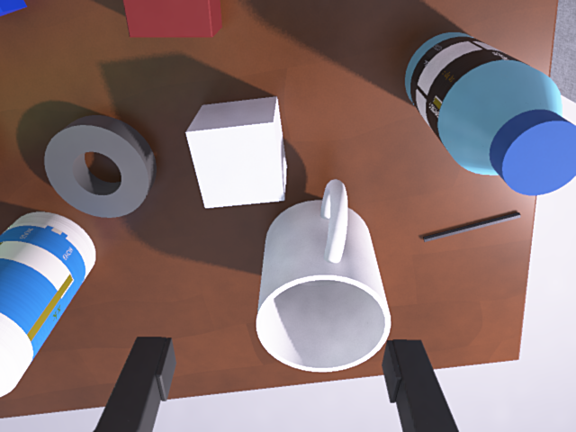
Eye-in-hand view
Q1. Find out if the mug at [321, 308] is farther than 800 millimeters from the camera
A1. Nope.

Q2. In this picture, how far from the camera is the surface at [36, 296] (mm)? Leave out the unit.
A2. 272

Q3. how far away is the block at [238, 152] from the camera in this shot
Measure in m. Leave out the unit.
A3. 0.244

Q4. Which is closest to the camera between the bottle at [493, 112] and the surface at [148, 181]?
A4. bottle at [493, 112]

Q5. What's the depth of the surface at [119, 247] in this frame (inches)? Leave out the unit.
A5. 13.4

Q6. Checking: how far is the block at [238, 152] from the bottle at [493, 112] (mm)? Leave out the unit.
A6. 131

